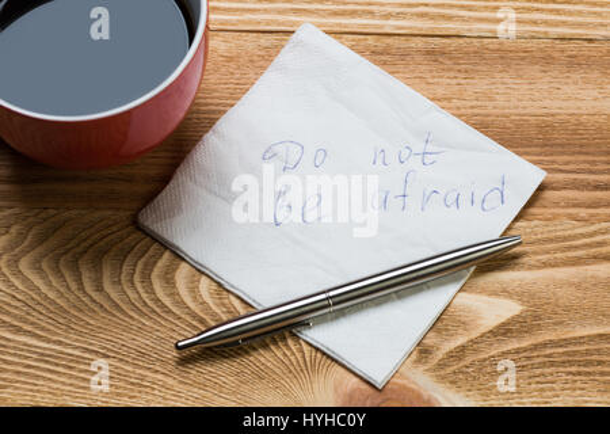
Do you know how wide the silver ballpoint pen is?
0.9 cm
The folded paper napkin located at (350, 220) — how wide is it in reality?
12.0 cm
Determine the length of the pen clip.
3.7 cm
